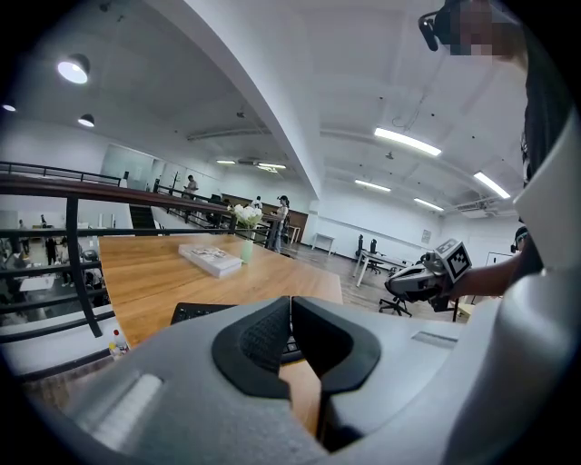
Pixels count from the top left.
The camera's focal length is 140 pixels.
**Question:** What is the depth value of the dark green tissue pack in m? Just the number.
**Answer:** No dark green tissue pack in this image

